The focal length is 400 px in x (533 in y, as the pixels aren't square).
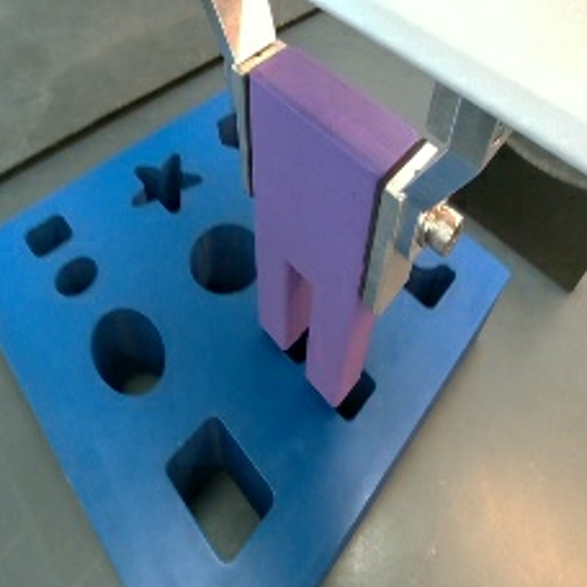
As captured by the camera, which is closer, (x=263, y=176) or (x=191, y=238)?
(x=263, y=176)

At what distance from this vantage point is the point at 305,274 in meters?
0.156

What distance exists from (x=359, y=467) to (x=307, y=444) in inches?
0.95

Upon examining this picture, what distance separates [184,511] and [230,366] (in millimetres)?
55

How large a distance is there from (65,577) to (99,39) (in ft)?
1.093

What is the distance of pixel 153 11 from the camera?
39.3cm

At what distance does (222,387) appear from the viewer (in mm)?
193

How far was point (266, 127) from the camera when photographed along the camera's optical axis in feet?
0.445

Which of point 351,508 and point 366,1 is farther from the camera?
point 351,508

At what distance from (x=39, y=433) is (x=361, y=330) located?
0.193m

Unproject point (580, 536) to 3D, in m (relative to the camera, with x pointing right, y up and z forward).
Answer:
(0.157, -0.100, 0.215)

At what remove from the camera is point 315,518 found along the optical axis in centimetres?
16.6

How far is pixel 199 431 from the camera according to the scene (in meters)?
0.185

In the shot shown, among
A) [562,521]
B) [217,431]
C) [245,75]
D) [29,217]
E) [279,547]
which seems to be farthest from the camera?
[29,217]

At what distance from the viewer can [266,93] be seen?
0.424 feet

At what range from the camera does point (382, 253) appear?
0.123 metres

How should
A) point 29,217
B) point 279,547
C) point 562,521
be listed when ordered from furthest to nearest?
point 29,217 > point 562,521 > point 279,547

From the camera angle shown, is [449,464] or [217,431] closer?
[217,431]

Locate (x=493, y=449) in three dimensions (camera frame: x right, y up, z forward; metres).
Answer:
(0.119, -0.070, 0.238)

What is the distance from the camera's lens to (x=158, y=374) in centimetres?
24.8

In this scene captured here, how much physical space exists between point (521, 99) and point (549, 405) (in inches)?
9.33

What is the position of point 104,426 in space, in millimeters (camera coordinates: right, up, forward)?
(-85, -45, 180)

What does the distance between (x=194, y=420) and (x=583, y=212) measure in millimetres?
273
